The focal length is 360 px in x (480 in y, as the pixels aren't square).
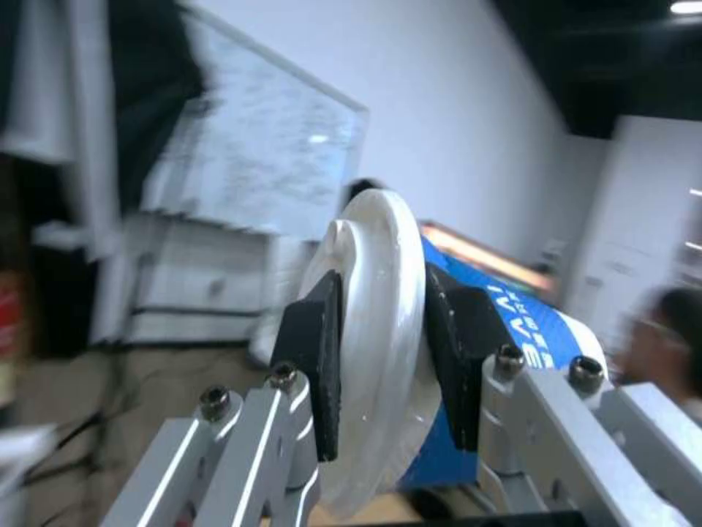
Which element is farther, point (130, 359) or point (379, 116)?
point (379, 116)

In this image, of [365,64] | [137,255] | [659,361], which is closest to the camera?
[659,361]

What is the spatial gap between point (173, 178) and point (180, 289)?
2.064ft

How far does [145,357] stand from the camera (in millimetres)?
2309

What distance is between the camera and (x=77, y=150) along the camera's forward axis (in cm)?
73.7

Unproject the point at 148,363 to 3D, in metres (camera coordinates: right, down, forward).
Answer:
(-1.304, 0.460, 2.270)

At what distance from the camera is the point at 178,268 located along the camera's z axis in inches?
92.80

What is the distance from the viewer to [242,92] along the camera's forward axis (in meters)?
2.165

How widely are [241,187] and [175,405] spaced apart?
106.8cm

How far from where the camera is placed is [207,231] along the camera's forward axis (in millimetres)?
2396

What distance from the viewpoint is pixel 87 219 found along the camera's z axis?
2.584 ft

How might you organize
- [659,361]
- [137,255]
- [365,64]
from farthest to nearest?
1. [365,64]
2. [137,255]
3. [659,361]

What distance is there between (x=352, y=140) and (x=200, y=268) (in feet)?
4.369

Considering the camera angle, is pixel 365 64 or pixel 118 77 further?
pixel 365 64

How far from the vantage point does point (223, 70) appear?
206.9cm

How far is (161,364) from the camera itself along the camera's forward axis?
230.6 cm

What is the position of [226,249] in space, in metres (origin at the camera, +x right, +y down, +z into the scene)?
(-0.882, -0.099, 2.513)

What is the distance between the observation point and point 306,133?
8.282 ft

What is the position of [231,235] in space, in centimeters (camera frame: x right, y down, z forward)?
(-84.4, -17.2, 250.8)

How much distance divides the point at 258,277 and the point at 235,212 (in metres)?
0.535

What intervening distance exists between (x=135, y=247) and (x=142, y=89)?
1.511 meters

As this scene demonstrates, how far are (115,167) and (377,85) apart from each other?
7.354 ft

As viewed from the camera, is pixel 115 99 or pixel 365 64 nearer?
pixel 115 99
